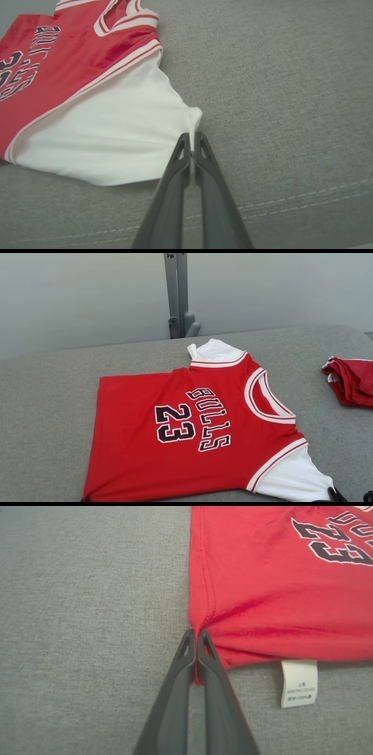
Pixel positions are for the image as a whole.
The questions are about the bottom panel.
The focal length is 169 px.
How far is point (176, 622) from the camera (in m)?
0.132
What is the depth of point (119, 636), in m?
0.124
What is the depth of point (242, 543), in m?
0.186
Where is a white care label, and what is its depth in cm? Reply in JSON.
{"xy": [298, 682], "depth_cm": 11.1}
